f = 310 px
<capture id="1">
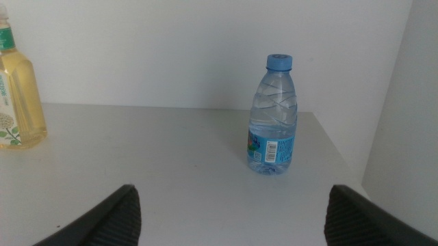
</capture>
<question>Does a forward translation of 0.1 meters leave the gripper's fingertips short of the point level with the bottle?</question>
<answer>Yes</answer>
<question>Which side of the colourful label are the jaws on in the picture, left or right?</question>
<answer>Left</answer>
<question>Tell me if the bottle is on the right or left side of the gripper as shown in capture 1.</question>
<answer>Right</answer>
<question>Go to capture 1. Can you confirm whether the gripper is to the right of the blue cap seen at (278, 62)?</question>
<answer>No</answer>
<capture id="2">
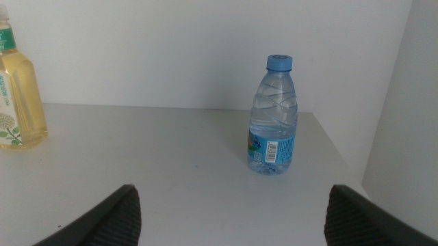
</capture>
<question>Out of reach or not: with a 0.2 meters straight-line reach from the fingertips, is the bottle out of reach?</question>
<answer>Yes</answer>
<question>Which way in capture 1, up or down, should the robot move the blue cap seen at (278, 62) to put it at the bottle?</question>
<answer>Down</answer>
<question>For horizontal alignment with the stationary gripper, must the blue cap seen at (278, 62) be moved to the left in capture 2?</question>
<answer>Yes</answer>
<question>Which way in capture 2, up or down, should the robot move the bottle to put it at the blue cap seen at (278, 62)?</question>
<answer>Up</answer>
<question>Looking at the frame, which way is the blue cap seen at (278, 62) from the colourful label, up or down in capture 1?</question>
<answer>Up</answer>
